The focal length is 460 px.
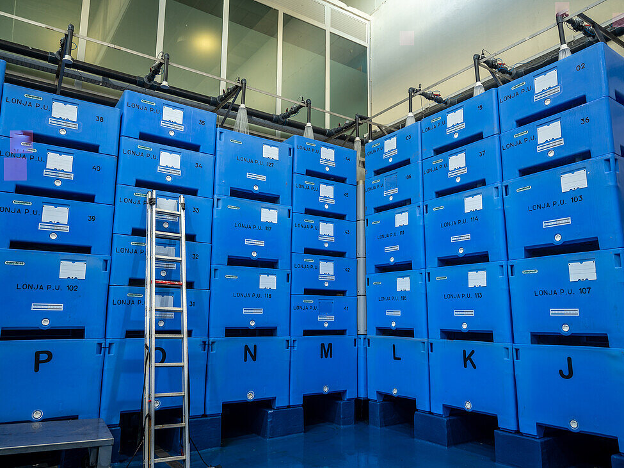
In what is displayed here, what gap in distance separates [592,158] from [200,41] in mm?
4999

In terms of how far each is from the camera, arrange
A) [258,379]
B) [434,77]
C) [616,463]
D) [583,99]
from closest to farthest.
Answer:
[616,463] < [583,99] < [258,379] < [434,77]

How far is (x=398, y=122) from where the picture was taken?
6883 mm

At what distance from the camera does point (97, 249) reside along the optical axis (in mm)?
3876

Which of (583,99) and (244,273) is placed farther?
(244,273)

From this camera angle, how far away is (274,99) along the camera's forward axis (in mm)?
6802

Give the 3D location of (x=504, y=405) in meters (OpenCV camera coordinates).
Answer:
(1.57, 1.40, 3.72)

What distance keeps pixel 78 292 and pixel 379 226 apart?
3.13 m

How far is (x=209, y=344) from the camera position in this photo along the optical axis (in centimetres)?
425

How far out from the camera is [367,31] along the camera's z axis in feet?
26.6

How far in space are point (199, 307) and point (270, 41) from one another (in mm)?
4486

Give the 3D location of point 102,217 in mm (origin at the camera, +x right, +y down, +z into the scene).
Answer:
(-1789, -137, 3925)

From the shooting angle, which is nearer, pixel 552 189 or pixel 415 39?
pixel 552 189

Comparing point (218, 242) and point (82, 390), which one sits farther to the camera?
point (218, 242)

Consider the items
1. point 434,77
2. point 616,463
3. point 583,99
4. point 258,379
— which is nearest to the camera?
point 616,463

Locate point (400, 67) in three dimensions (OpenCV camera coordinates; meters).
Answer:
(1.39, -2.60, 7.13)

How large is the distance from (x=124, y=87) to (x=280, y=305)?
10.2 ft

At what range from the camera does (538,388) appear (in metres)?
3.51

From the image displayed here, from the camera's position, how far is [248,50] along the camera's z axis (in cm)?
662

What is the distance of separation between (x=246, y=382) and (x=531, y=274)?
8.94 ft

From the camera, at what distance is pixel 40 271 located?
3.59m

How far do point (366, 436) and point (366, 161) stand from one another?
3105mm

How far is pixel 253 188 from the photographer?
4764mm
